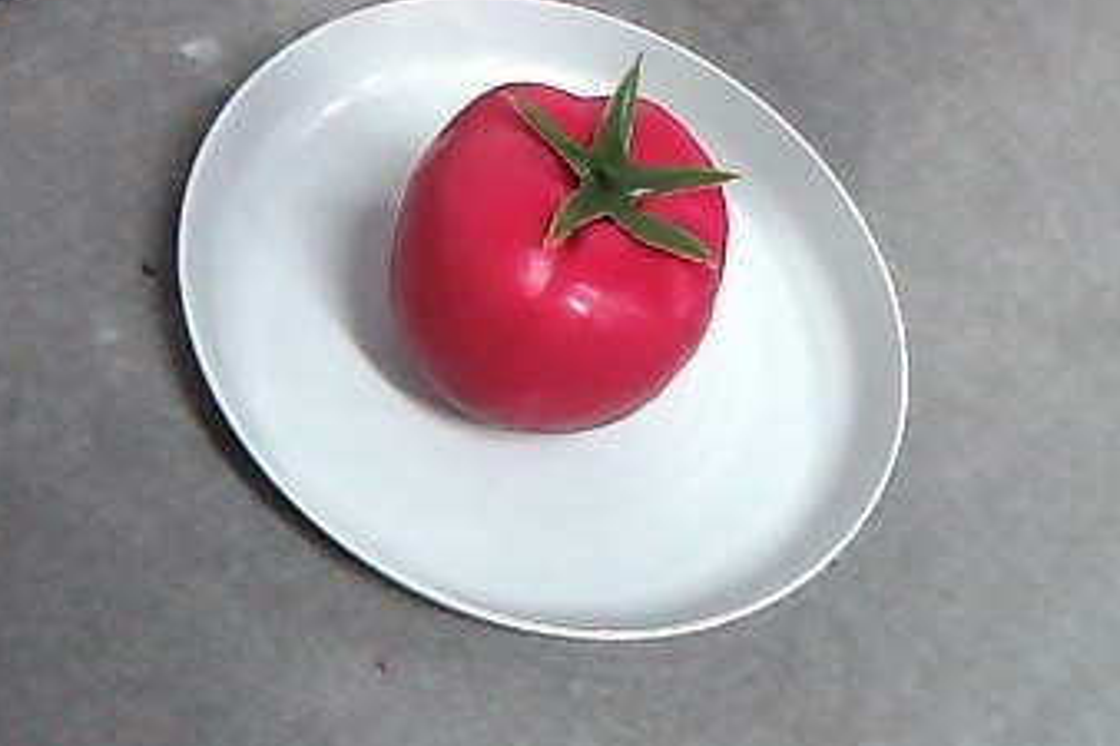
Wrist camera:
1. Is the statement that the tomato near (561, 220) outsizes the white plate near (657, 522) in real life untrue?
Yes
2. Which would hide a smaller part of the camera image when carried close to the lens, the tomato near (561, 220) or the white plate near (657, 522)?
The tomato
